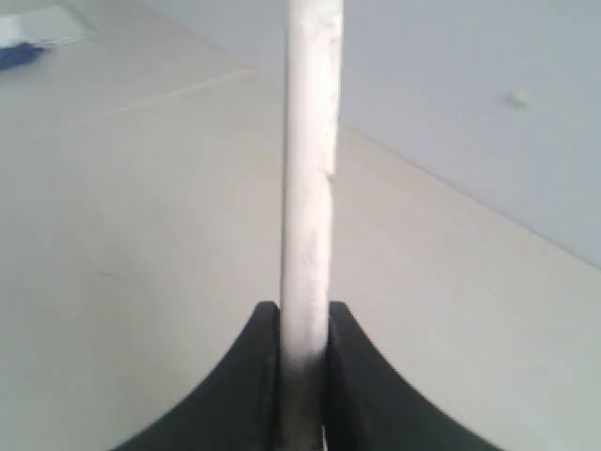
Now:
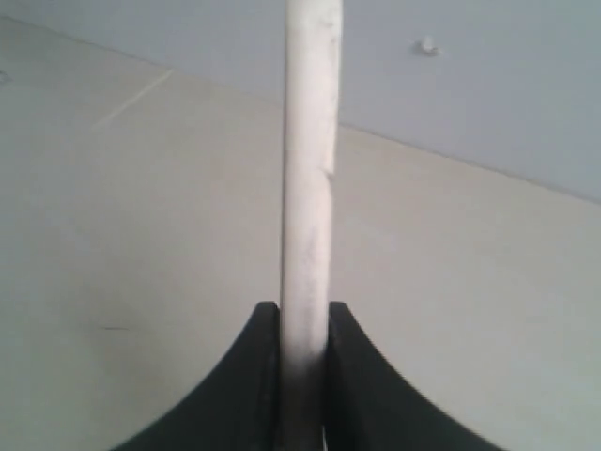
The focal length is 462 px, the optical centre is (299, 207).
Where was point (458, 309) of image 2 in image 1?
[480, 352]
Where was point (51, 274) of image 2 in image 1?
[75, 217]
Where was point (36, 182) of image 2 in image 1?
[82, 132]
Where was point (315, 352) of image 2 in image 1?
moved
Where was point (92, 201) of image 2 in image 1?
[133, 162]
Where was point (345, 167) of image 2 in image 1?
[388, 194]
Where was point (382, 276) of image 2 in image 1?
[407, 302]
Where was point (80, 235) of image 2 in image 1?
[113, 189]
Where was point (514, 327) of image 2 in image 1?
[534, 383]
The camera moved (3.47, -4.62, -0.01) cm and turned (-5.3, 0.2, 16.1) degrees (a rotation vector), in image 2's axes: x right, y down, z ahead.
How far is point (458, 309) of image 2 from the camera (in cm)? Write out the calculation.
Match in image 1: (480, 352)
Lens distortion: small
With the camera's turn undone = (480, 352) rotated by (5.3, -0.2, -16.1) degrees = (501, 253)
Disparity in y = 253 − 309 = -56 px
Pixels from centre = 253 − 207 = 46 px
Depth = (focal length × move down − pixels from centre × move ahead) / disparity = (462 × (-4.62) − 46 × (-0.01)) / (-56) = (-2134.44 − (-0.46)) / (-56) = -2133.98 / (-56) = 38.1 cm
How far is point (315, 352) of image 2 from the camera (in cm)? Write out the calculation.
Match in image 1: it moved, so can't triangulate
Depth by eye ≈ 9.4 cm
